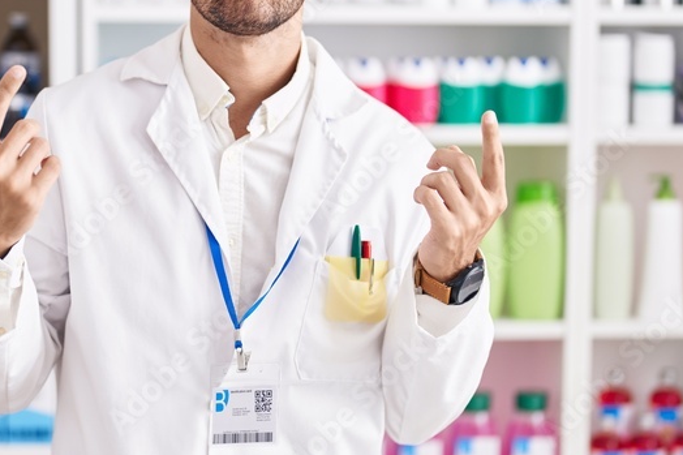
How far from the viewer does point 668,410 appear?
315 centimetres

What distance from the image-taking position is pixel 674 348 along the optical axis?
335 centimetres

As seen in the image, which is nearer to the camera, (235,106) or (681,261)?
(235,106)

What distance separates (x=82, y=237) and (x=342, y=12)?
134 centimetres

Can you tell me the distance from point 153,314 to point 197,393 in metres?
0.12

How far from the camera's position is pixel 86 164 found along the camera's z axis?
1.67 meters

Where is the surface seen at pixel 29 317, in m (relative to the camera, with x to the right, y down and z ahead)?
(-0.38, 0.11, 1.52)

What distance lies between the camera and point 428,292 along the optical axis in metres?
1.55

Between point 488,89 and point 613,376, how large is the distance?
84cm

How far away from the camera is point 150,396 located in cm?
162

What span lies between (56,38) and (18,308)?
1.31 metres

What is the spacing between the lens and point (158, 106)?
171 cm

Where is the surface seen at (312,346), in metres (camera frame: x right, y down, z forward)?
(-0.04, 0.15, 1.65)

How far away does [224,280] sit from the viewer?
1.62 meters

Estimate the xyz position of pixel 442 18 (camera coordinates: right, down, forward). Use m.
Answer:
(0.23, -0.47, 2.90)

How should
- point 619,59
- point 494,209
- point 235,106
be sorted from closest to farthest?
1. point 494,209
2. point 235,106
3. point 619,59

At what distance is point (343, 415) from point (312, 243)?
0.75 ft

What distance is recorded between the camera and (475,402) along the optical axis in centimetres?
297

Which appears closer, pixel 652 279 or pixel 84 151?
pixel 84 151

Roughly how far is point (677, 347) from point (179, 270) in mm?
2036

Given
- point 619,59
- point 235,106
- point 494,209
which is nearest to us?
point 494,209

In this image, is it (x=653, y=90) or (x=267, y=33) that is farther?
(x=653, y=90)

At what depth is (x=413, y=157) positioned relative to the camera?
5.71 ft
